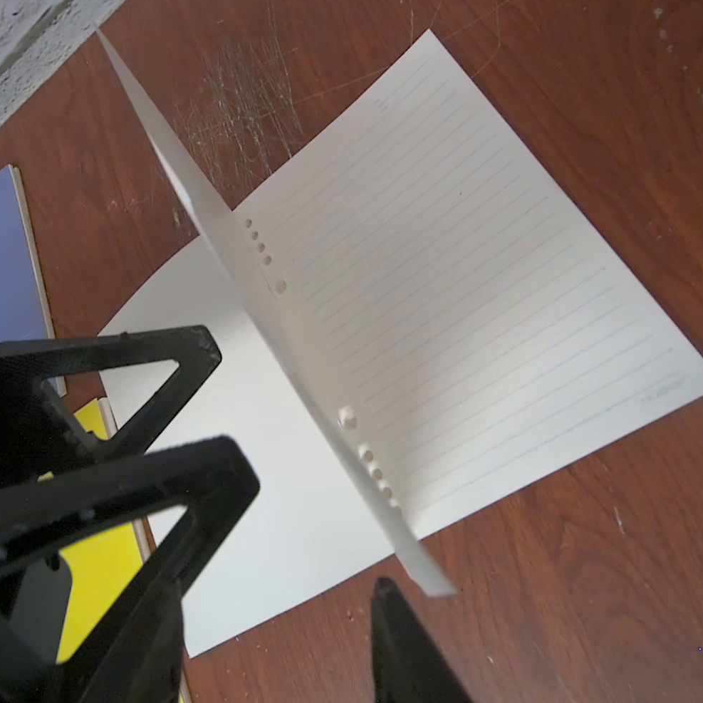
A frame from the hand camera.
Q: Give the horizontal offset in the image from the fingertips to the page at pixel (505, 351). Use cm.
A: 10.4 to the right
Q: Teleop check — nudging the hand 7 cm forward, would it still be short of the page at pixel (505, 351)?
A: yep
